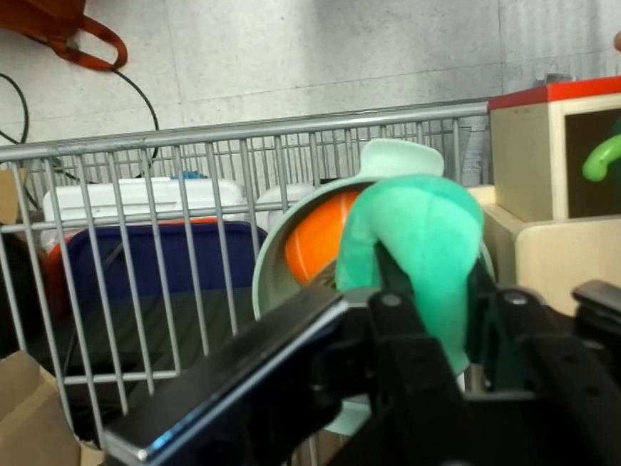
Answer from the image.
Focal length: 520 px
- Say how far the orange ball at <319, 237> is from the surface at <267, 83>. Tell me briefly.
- Around 0.766 m.
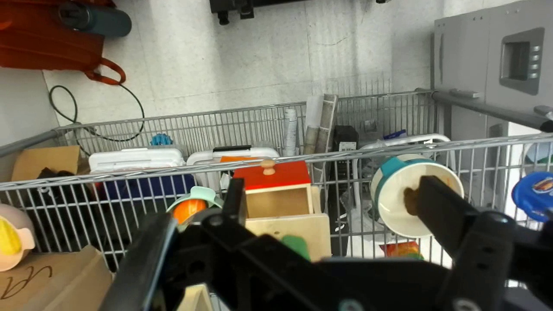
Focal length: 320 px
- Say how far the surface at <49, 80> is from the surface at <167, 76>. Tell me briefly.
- Around 0.450 m.
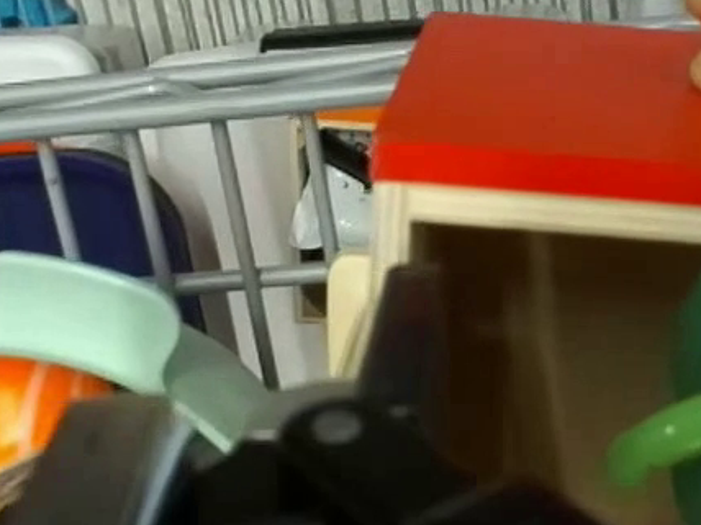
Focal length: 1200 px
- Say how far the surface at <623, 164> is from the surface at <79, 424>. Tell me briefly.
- Around 0.077 m.
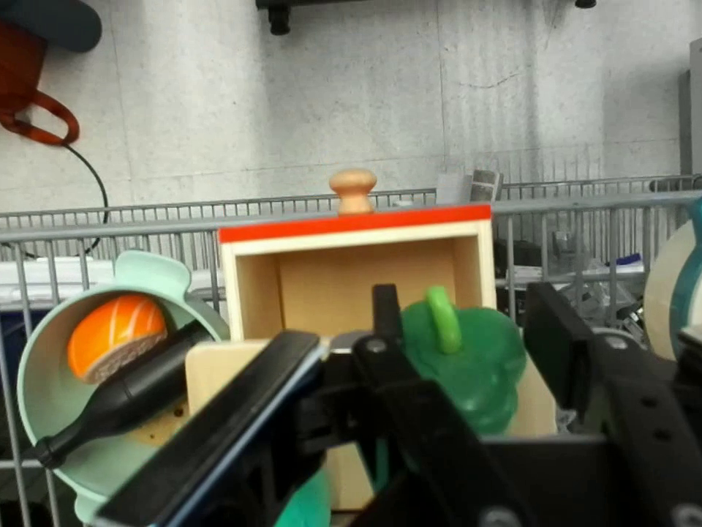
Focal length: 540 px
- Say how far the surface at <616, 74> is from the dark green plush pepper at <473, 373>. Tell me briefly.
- Around 0.982 m.
